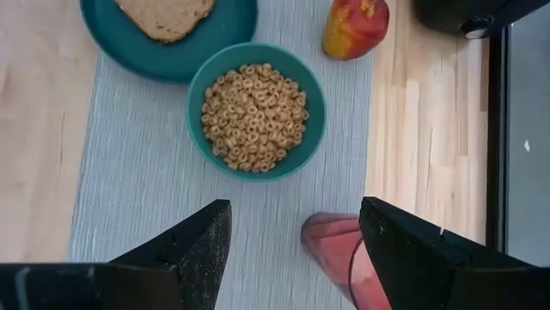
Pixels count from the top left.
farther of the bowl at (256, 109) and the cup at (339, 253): The bowl.
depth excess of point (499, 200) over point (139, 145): 3.8 inches.
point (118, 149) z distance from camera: 12.9 inches.
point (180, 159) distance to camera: 13.5 inches.
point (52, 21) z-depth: 12.8 inches.
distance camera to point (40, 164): 12.1 inches.
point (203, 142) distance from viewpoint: 12.1 inches.
